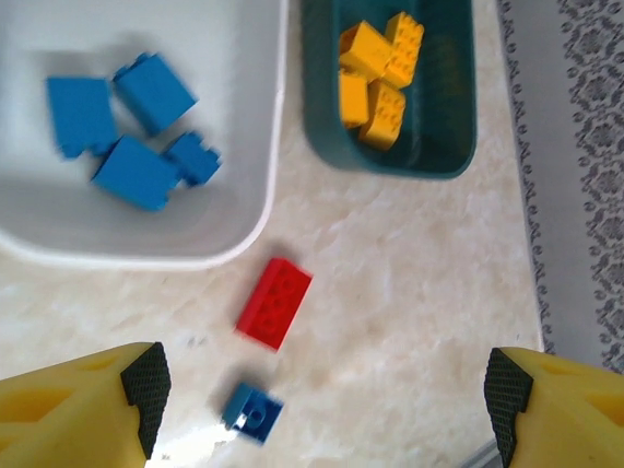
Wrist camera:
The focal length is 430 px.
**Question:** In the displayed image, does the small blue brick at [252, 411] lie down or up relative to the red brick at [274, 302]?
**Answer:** down

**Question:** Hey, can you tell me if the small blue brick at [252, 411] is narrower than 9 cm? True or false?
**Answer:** true

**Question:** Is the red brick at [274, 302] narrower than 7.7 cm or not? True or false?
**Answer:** true

